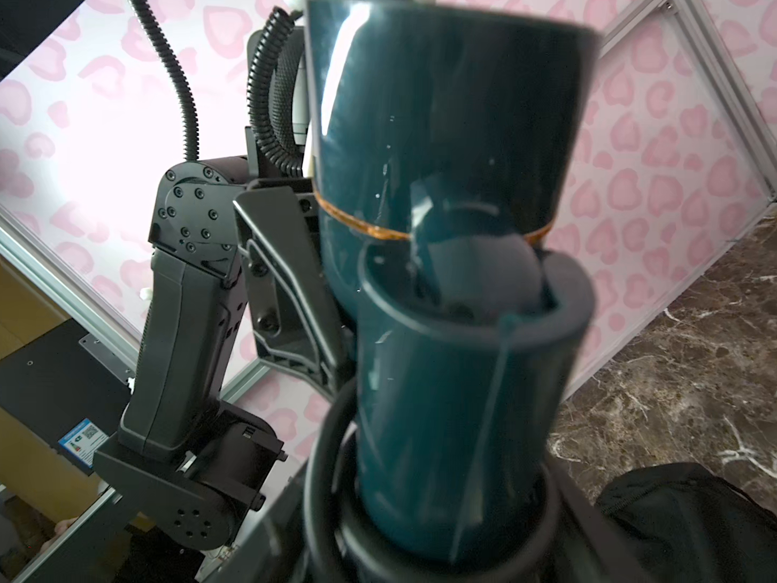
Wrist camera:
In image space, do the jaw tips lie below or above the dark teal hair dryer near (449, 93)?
below
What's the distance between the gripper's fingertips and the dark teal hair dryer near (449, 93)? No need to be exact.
roughly 8 centimetres
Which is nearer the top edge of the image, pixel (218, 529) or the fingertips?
the fingertips
